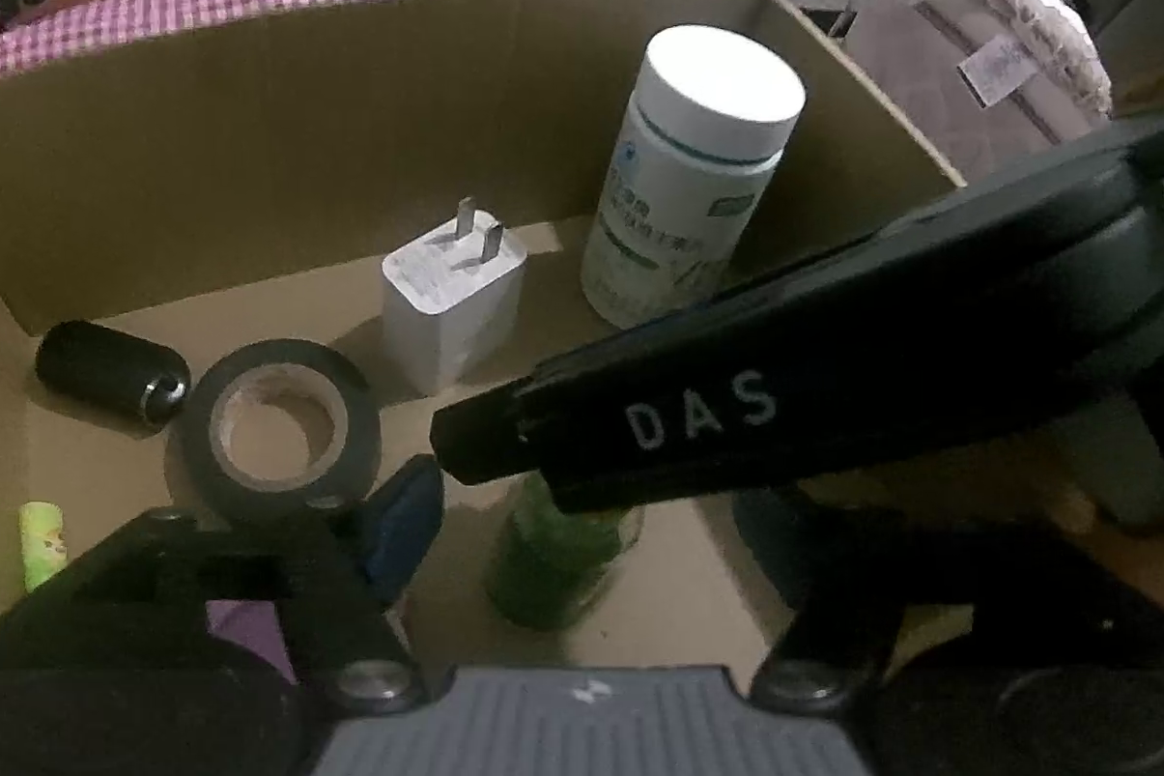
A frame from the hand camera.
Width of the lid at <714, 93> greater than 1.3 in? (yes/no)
yes
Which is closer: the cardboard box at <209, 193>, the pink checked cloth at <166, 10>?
the cardboard box
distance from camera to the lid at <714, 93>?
8.5 in
